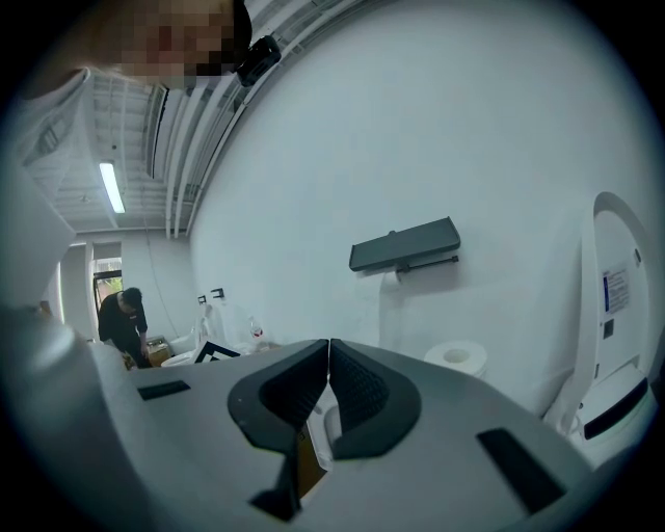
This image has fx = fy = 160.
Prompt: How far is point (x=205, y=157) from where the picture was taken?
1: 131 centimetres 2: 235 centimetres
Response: 1

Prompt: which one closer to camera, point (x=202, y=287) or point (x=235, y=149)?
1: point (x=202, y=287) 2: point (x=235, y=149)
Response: 2

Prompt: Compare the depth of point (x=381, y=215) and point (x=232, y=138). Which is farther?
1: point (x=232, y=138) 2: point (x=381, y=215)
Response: 1

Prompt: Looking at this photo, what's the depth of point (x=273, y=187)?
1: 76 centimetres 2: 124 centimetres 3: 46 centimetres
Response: 1

